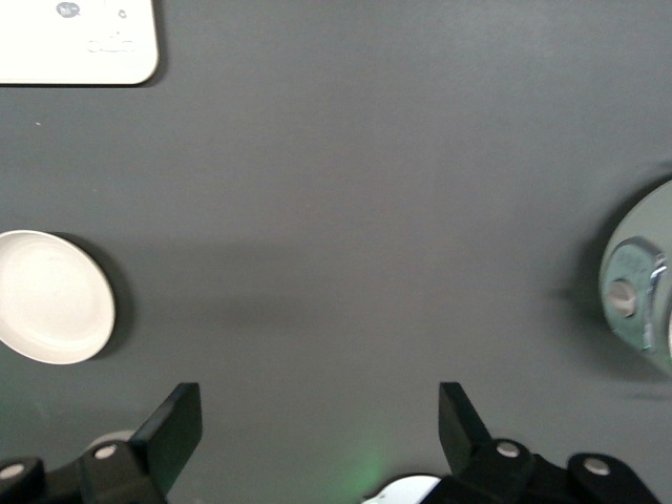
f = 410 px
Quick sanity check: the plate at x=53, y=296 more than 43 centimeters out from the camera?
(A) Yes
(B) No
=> (A) Yes
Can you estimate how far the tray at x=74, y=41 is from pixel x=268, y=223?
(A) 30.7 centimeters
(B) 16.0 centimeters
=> (A) 30.7 centimeters
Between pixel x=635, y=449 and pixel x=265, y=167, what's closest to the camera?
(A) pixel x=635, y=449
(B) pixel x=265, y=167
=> (B) pixel x=265, y=167
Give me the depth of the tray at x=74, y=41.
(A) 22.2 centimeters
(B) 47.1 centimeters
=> (B) 47.1 centimeters
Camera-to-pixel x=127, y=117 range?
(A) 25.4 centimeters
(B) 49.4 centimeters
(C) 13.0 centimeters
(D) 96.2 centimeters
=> (B) 49.4 centimeters
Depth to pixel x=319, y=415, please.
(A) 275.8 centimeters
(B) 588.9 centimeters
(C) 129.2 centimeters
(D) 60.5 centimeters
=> (D) 60.5 centimeters
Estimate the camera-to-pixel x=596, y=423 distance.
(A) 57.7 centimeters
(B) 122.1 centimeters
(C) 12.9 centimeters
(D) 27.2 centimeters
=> (A) 57.7 centimeters
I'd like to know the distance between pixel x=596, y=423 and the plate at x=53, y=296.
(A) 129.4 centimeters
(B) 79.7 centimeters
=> (B) 79.7 centimeters
